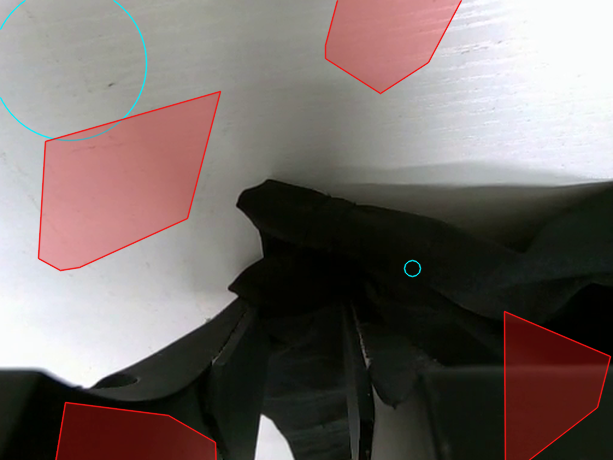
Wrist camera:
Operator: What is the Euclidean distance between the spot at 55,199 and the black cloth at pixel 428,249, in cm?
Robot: 9.4 centimetres
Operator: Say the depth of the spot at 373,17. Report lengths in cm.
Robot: 8.2 centimetres
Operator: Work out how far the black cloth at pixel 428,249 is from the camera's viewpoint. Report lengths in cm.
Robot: 11.5 centimetres
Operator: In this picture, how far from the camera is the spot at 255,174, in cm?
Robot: 11.2 centimetres
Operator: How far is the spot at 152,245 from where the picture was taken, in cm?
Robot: 13.5 centimetres
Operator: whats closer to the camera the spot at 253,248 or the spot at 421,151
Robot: the spot at 421,151
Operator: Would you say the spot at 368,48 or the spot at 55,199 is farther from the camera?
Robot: the spot at 55,199
